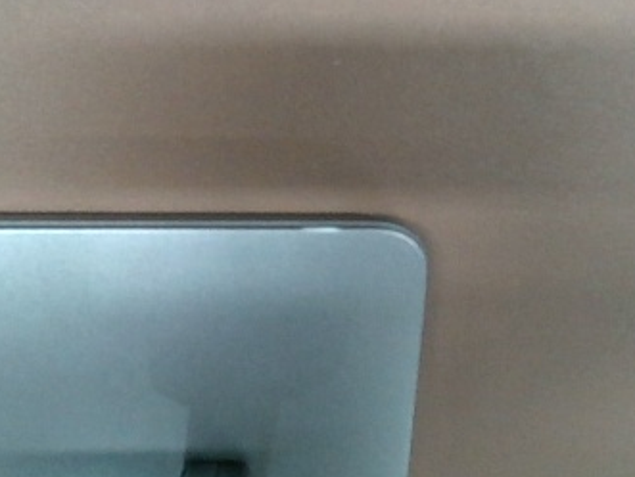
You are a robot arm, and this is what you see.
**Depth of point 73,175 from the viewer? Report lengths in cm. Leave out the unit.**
14.3

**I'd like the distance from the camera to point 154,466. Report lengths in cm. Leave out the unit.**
15.7

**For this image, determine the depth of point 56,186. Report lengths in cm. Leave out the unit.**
14.3

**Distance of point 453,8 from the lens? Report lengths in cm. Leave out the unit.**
14.0

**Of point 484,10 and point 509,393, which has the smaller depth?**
point 484,10

